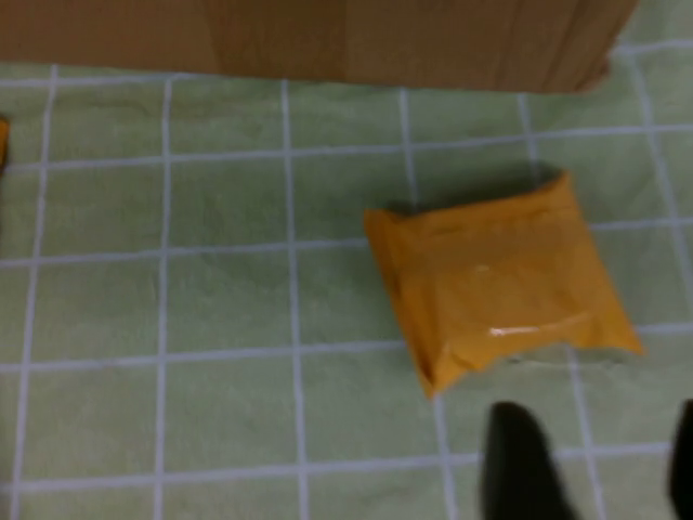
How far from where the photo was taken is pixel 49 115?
0.268 meters

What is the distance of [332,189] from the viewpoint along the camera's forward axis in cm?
25.6

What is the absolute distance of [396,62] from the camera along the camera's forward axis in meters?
0.255

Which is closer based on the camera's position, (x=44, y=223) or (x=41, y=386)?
(x=41, y=386)

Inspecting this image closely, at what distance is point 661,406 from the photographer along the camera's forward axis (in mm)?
226

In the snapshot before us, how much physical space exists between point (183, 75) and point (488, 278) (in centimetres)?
15.3

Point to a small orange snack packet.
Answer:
(500,280)

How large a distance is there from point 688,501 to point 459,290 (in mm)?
108

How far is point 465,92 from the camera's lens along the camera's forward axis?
0.271m

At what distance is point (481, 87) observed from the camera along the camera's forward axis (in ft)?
0.876

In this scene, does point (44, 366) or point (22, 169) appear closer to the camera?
point (44, 366)

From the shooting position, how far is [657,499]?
0.216 m

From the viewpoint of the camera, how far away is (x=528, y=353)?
233 mm

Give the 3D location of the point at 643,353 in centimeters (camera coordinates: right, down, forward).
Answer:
(10.1, 2.7, 22.3)

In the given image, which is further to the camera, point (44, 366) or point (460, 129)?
point (460, 129)

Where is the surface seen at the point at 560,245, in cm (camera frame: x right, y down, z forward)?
(7.2, -1.0, 22.1)

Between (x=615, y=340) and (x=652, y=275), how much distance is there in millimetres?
40

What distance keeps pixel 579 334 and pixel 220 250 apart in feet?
0.429
